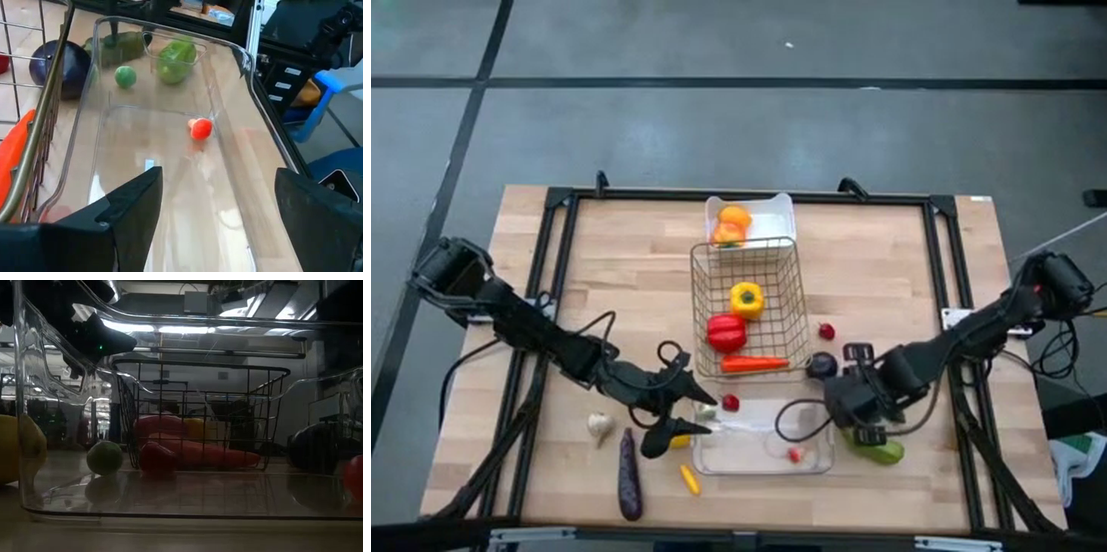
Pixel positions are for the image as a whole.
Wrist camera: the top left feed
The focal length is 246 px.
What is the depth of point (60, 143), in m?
0.253
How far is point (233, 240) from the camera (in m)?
0.231
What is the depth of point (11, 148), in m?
0.198
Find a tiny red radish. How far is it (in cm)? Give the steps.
Pixel: (201, 129)
Edge pixels: (190, 129), (212, 129)
Apparent size = 212 - 190 = 22 px
Real size ~ 2.6 cm
Depth = focal length * real size / apparent size = 246 * 2.6 / 22 = 29.1 cm
